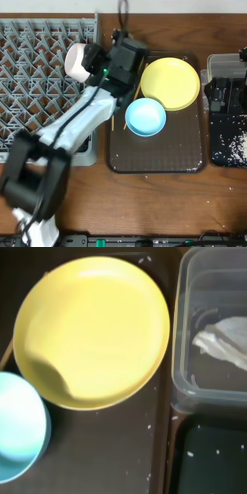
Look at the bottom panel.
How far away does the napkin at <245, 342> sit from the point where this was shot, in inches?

13.4

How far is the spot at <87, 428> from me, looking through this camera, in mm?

367

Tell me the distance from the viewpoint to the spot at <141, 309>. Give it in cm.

39.3

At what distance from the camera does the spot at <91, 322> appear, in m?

0.398

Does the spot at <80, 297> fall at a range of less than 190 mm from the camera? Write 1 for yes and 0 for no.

0

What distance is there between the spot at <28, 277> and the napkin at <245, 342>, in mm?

280

